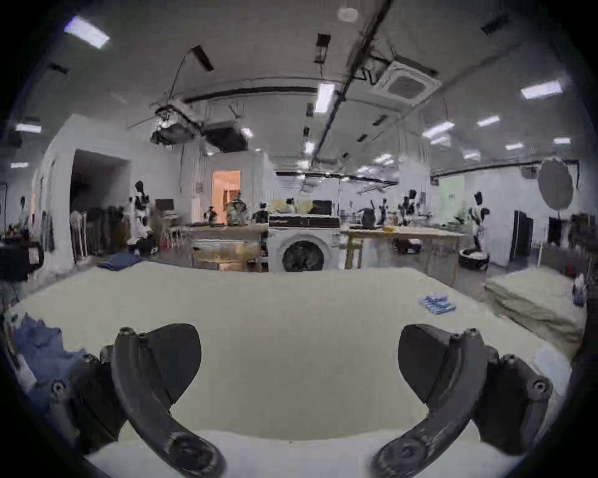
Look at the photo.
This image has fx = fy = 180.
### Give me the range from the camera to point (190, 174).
It's 5.188 m away.

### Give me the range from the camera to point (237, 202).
It's 1.653 m away.

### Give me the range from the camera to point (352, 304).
It's 0.595 m away.

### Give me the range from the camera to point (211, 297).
It's 0.601 m away.

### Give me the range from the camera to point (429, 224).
It's 3.912 m away.

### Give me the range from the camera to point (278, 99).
It's 5.317 m away.

